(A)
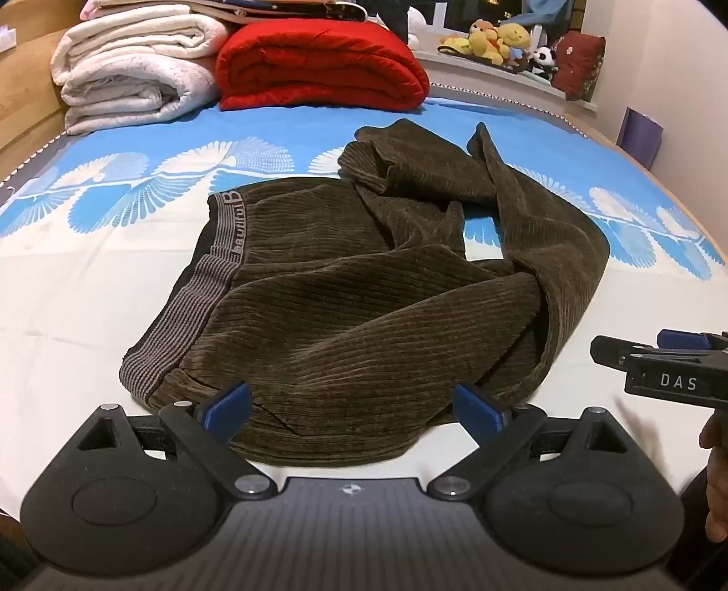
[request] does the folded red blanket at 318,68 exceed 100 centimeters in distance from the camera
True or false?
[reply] false
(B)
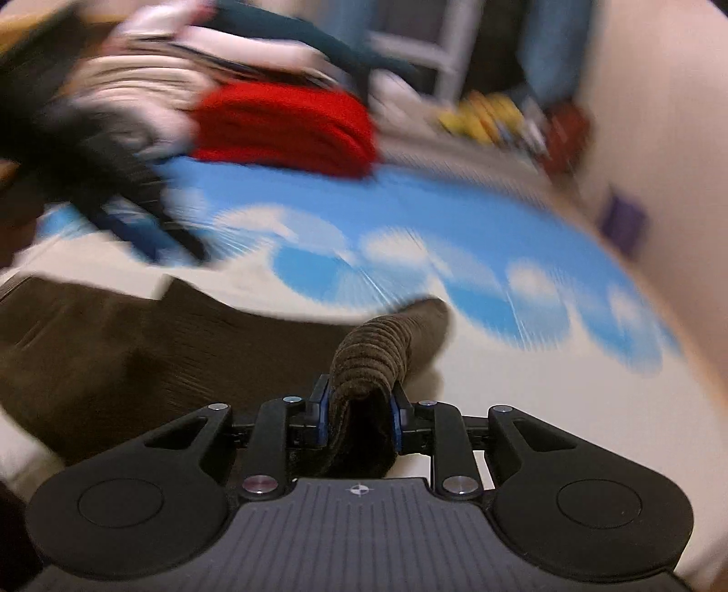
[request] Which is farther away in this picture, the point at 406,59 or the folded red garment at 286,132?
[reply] point at 406,59
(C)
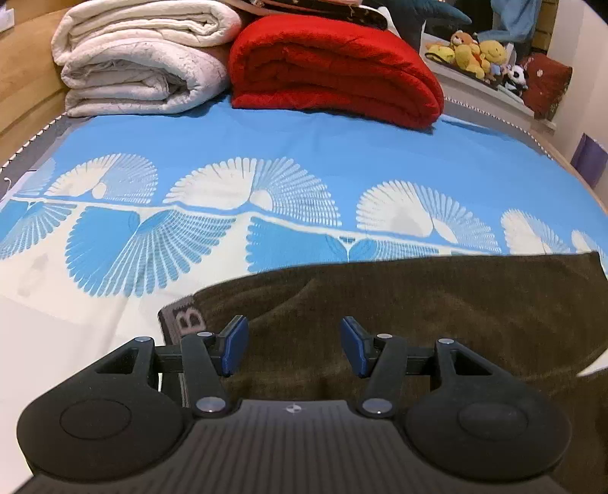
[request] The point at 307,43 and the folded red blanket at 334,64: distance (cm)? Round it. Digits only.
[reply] 8
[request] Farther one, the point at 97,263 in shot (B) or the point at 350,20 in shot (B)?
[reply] point at 350,20 in shot (B)
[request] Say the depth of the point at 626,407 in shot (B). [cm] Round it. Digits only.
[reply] 39
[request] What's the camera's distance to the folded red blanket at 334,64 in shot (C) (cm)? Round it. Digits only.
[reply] 54
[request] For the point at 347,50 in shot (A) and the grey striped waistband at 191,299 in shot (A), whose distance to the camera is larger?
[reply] point at 347,50 in shot (A)
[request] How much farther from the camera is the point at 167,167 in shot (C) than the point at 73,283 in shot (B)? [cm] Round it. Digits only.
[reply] 10
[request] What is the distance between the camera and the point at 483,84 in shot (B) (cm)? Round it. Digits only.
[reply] 178
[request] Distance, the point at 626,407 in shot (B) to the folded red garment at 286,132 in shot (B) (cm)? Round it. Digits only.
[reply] 103
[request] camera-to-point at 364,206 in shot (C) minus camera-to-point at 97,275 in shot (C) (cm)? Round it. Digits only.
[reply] 14
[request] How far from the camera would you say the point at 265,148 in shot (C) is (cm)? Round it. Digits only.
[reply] 52
